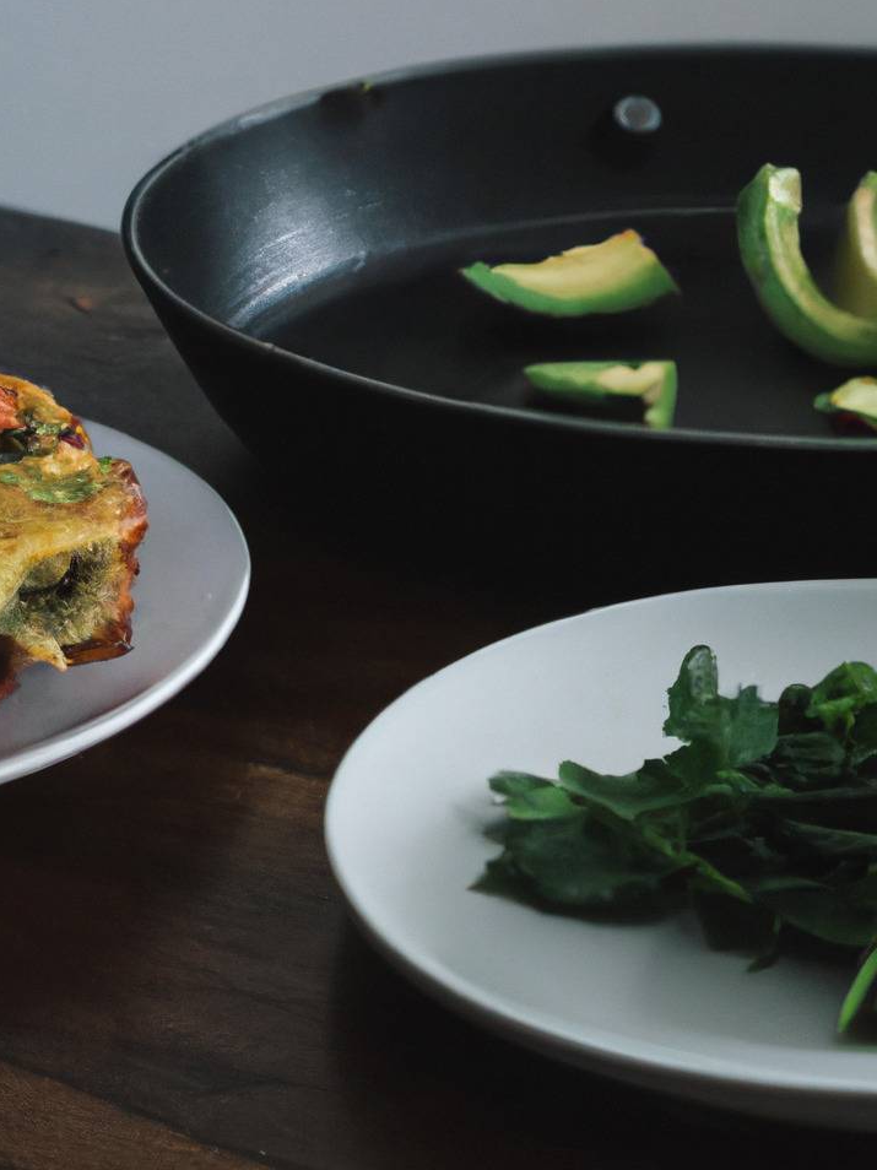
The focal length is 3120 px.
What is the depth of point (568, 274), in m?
0.943
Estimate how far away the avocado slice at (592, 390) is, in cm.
88.2
